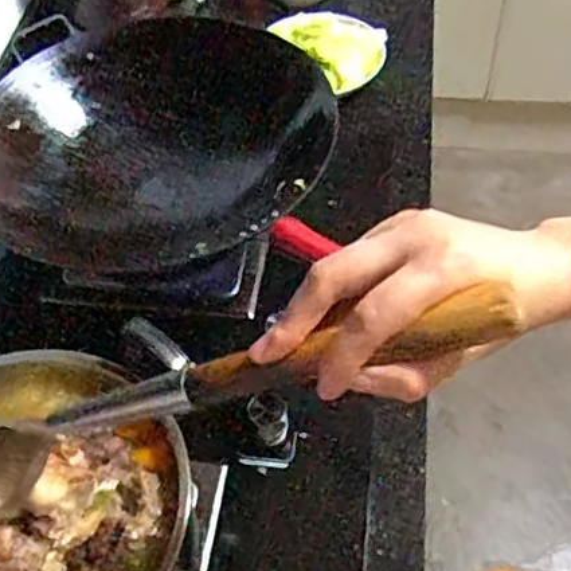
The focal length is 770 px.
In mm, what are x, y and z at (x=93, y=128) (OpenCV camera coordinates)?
(-214, -174, 861)

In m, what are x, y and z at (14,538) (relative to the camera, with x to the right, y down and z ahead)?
(-0.188, 0.175, 0.523)

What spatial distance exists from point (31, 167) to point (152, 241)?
14.9 cm

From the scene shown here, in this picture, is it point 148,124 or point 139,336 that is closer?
point 139,336

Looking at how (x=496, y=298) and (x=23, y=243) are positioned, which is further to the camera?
(x=23, y=243)

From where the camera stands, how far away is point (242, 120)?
2.755ft

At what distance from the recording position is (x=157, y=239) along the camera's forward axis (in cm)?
82.9

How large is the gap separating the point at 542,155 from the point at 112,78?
1.370m

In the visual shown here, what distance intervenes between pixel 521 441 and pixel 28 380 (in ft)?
3.693

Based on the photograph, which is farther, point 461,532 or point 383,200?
point 461,532

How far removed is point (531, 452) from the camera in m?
1.490

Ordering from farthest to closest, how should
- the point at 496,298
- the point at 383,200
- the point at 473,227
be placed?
the point at 383,200 > the point at 473,227 > the point at 496,298

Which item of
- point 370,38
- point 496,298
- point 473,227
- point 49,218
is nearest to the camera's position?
point 496,298

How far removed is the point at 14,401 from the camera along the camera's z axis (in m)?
0.611

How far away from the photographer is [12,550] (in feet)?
1.698

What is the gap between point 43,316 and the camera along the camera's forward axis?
0.834 meters

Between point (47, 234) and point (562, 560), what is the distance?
1.110m

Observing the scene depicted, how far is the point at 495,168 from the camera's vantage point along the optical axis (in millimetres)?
1971

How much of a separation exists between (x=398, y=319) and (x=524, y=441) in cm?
127.3

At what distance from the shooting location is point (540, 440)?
4.928 ft

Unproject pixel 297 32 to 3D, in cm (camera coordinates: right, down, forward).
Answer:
(1.5, -33.1, 103.2)

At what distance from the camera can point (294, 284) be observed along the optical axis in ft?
2.619

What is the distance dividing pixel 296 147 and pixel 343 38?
250 millimetres
